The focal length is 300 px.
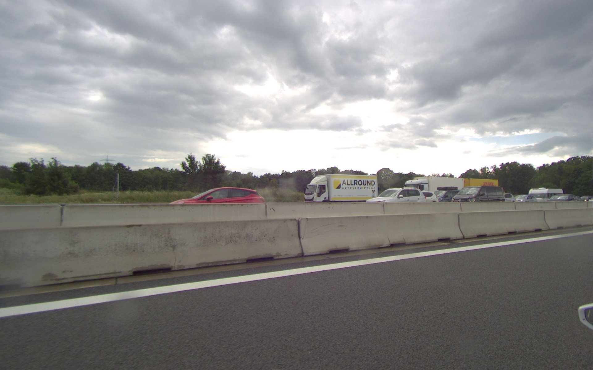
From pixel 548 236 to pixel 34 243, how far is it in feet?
43.1

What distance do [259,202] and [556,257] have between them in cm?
848

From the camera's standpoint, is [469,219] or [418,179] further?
[418,179]

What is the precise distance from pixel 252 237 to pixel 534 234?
9.84m

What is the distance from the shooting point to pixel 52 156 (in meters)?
44.6

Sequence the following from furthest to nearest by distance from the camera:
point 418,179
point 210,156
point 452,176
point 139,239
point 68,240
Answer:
point 210,156 → point 452,176 → point 418,179 → point 139,239 → point 68,240

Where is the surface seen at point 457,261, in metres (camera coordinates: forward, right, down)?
(6.28, 3.28, 1.48)

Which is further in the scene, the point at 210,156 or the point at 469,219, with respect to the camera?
the point at 210,156

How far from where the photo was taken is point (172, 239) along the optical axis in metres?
5.56

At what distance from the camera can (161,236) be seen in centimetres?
543

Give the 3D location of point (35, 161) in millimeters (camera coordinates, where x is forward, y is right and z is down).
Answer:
(43488, -37683, -3550)

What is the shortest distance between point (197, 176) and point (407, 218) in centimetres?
5163

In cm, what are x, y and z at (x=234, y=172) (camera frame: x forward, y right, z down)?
(6124, -1291, -277)

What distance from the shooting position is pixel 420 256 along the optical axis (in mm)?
6721

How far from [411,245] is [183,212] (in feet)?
22.8

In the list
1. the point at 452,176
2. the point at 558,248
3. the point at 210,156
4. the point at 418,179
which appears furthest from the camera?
the point at 210,156

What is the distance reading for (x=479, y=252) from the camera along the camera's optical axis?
286 inches

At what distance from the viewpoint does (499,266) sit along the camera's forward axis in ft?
19.2

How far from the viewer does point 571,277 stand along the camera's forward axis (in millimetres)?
5265

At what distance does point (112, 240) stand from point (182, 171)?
2143 inches

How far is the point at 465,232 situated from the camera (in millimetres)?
9888

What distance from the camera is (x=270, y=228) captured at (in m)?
6.50

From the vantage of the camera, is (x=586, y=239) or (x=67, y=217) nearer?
(x=67, y=217)
